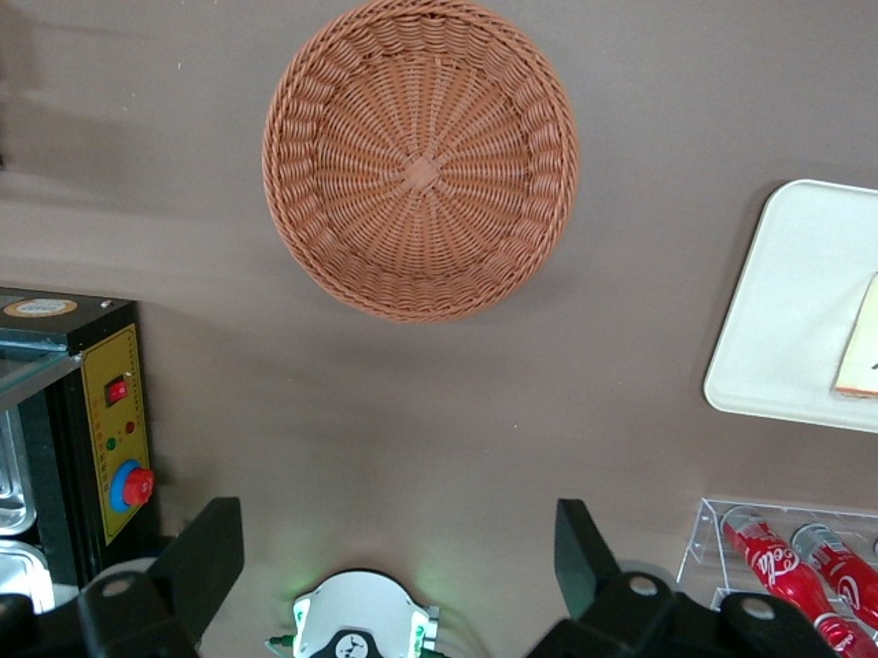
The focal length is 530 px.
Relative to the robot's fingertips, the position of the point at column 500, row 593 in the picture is lower.
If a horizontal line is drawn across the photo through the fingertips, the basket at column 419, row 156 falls above it.
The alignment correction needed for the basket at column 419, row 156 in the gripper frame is 9 mm left and 167 mm up.
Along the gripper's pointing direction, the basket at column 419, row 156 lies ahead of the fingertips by 398 mm.
